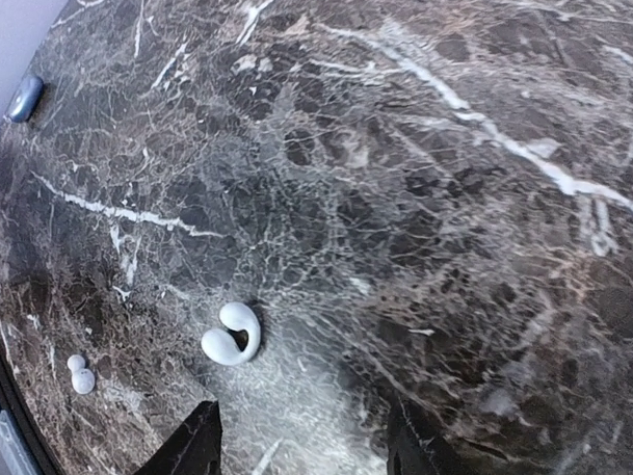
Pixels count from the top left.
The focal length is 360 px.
Give the depth of pixel 180,227 relative to the camera. (Unit: millimeters) Roughly is fine. Just the number. 176
Work out how far pixel 109,15 is from pixel 418,280. (Unit: millimeters) Roughly is fine. Just the number. 390
Depth reading at pixel 109,15, in millimeters? Roughly is fine. Just the number. 282
Along the viewing direction, how far away is pixel 336,33, in millimeters? Roughly is fine. Just the number. 161
Is pixel 119,125 out past 300 mm from the camera? True or false? False
Who's farther from the camera here, pixel 418,280 or pixel 194,7? pixel 194,7
What's the depth to pixel 87,22, in millimeters? Roughly is fine. Just the number. 306
